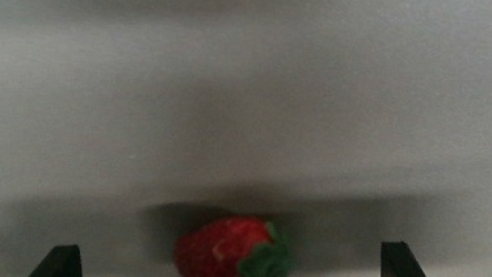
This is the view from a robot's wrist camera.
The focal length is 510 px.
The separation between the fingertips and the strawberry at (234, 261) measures 0.7 in.
